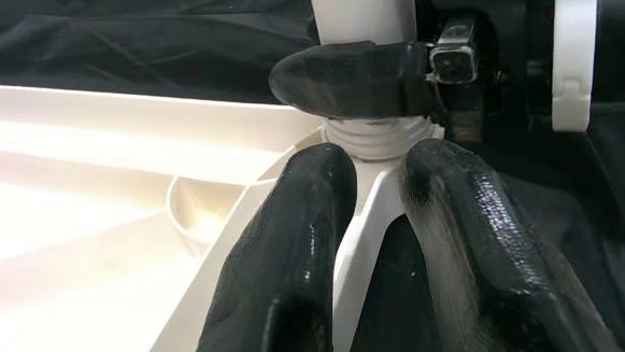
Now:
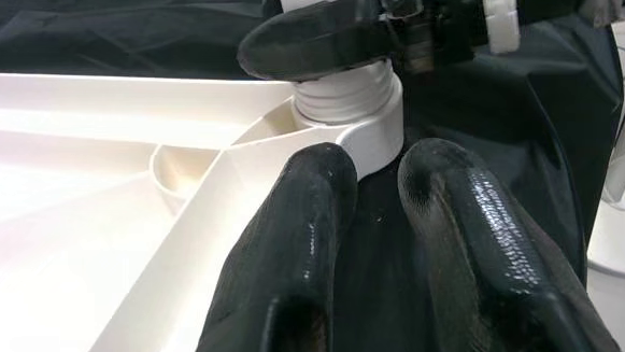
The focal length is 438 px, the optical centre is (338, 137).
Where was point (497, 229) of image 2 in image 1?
on the gripper
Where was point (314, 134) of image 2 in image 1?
hidden
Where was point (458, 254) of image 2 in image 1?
on the gripper
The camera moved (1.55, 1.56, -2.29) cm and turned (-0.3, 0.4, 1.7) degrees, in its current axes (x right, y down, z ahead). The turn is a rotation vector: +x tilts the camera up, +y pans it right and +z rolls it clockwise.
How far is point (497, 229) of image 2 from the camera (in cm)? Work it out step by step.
Match in image 1: it moves with the camera, so can't triangulate
Depth by eye ≈ 6.3 cm
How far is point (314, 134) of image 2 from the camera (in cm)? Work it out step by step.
Match in image 1: hidden, so can't triangulate
Depth by eye ≈ 19.1 cm
